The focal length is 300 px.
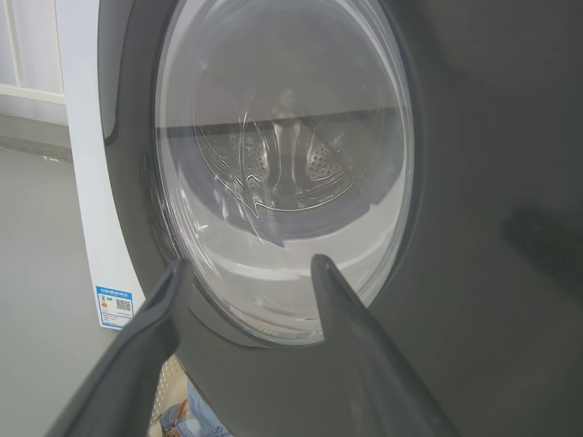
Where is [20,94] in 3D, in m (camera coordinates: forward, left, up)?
(1.031, 1.061, 0.486)

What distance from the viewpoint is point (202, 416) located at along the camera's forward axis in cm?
41.0

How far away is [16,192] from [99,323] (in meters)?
0.686

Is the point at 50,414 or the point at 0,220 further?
the point at 0,220

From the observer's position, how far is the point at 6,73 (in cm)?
99.0

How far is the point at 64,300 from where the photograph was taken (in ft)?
1.965

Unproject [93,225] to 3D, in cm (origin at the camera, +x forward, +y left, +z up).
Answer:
(43.2, 30.6, -1.1)

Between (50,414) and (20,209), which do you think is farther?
(20,209)

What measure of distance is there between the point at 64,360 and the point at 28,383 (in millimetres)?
60

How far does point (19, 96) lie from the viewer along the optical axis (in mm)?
1044

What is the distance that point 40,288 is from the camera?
606 millimetres

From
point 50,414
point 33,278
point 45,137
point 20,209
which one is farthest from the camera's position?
point 45,137

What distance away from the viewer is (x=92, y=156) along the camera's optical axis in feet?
1.241

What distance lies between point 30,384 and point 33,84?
1.138m

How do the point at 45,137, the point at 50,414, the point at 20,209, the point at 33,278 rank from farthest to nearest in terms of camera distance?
the point at 45,137 → the point at 20,209 → the point at 33,278 → the point at 50,414

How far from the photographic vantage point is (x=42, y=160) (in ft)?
3.534

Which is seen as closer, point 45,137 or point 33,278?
point 33,278

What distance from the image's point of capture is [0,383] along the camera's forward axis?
43.5 centimetres

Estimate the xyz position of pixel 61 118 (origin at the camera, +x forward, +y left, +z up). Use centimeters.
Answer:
(115.1, 97.6, 42.7)

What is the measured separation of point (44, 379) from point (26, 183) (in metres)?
0.787

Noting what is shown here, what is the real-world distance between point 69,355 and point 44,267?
27.5cm

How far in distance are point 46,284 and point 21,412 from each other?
0.943ft

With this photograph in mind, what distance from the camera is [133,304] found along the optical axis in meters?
0.515
